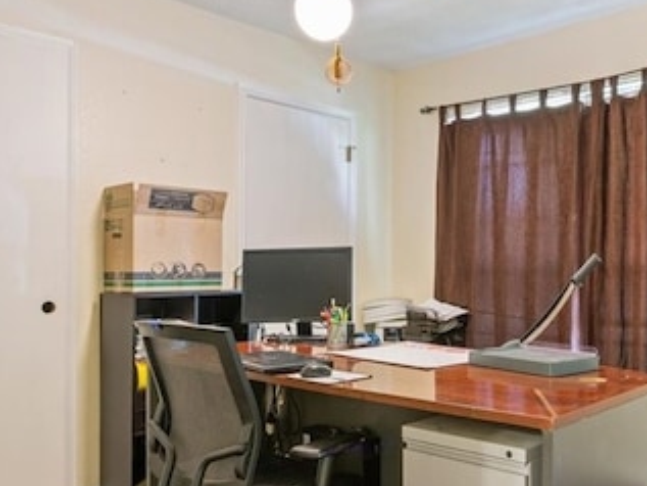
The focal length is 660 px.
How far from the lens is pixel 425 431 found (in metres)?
1.68

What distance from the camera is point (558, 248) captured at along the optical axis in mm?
3508

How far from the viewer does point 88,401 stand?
336 cm

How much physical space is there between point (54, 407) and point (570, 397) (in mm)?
2499

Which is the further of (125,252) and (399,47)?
(399,47)

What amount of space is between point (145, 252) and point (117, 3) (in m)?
1.26

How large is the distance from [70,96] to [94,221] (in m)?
0.57

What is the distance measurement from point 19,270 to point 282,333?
115 centimetres

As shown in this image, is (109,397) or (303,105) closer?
(109,397)

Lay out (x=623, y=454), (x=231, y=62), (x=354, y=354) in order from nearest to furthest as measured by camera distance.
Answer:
(x=623, y=454) → (x=354, y=354) → (x=231, y=62)

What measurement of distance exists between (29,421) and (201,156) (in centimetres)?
152

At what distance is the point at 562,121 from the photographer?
354 centimetres

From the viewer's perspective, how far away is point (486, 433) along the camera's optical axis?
1571mm

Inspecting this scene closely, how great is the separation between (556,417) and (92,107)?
2747 mm

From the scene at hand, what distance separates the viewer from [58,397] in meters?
3.27

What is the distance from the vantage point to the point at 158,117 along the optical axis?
3.60 metres

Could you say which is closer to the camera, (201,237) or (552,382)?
(552,382)

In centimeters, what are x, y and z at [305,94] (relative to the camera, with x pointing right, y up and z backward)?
(-9, 91, -421)

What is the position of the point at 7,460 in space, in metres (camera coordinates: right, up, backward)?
(-1.33, -0.95, -3.12)

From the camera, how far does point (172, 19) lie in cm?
369

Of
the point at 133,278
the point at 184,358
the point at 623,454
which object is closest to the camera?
the point at 623,454

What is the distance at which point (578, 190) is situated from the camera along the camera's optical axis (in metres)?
3.42

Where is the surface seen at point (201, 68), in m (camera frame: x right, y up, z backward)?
(-0.62, 0.93, -3.77)
